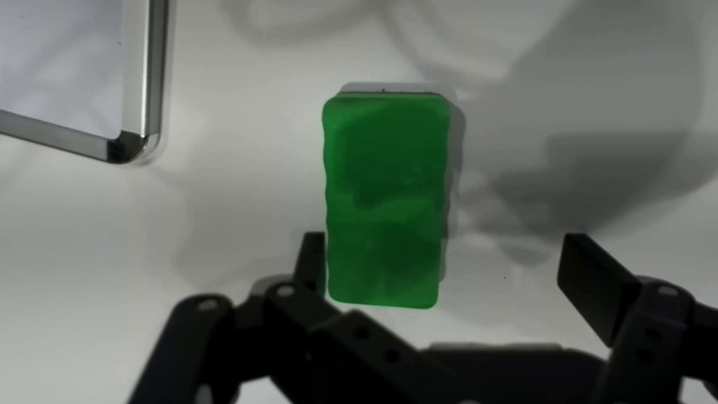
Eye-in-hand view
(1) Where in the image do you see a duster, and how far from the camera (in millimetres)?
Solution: (386, 204), 201 mm
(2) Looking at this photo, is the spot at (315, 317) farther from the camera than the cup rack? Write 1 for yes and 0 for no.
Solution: This image doesn't seem to have a cup rack in it.
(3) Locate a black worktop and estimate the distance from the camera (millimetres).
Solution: The camera can't see the black worktop from here.
